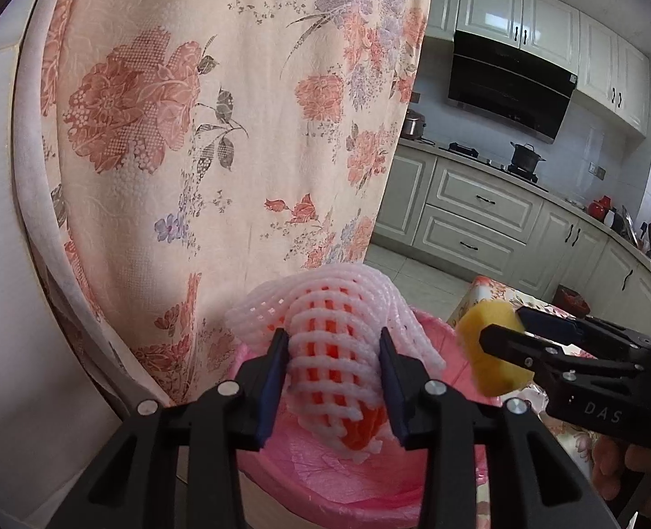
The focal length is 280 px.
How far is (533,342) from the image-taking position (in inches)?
4.54

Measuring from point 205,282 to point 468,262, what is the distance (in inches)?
70.47

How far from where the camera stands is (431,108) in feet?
6.070

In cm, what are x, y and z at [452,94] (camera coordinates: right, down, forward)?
(94.5, -128.1, 165.0)

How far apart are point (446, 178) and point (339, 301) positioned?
1718 millimetres

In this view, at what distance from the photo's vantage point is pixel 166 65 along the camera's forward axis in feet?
0.376

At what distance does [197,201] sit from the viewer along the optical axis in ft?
0.733

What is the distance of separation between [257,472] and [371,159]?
0.544 meters

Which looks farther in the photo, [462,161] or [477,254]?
[477,254]

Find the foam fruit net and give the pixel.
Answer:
(333,359)

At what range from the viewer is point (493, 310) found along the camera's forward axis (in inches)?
6.54

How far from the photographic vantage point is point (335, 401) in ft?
0.317

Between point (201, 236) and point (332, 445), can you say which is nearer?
point (332, 445)

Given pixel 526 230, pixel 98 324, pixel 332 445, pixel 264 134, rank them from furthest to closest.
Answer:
pixel 526 230
pixel 264 134
pixel 98 324
pixel 332 445

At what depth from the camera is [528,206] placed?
135.8 centimetres

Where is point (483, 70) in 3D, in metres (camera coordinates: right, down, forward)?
(1.086, -1.358, 1.344)

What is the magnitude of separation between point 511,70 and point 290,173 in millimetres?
1988

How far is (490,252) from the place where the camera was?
1.592 m
